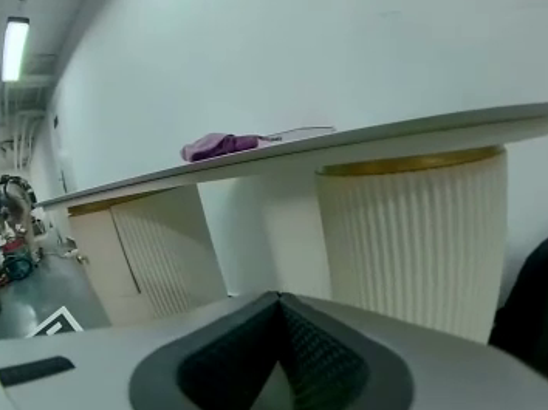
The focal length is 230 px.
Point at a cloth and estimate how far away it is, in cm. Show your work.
Position in the image: (217, 144)
Edges: (181, 152), (256, 135)
Span in the image = sqrt((256 - 181)^2 + (152 - 135)^2) = 77 px
Physical span: about 12.9 cm
Depth = focal length * physical span / span in the image = 230 * 12.9 / 77 = 38.5 cm
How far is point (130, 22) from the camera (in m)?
1.002
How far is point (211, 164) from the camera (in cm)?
24.6
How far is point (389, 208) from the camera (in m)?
0.220
